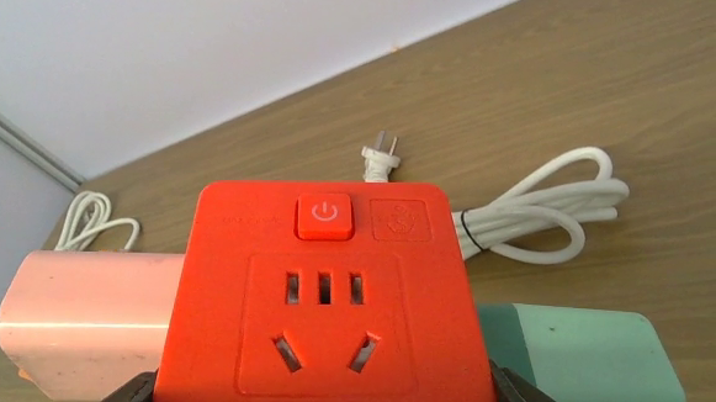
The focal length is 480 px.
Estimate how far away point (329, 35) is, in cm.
56.7
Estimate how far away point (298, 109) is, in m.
0.585
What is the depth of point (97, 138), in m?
0.795
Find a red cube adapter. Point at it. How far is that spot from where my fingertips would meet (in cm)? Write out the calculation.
Where the fingertips would meet: pixel (326, 397), depth ≈ 9.6 cm
Red cube adapter: pixel (325, 376), depth ≈ 8.1 cm
Forward = object depth − fingertip depth = 8.1 − 9.6 = -1.5 cm
Right of the fingertips ≈ 0.0 cm
Down from the fingertips ≈ -0.9 cm
Distance = √(forward² + right² + down²) = √((-1.5)² + 0.0² + (-0.9)²) = 1.7 cm
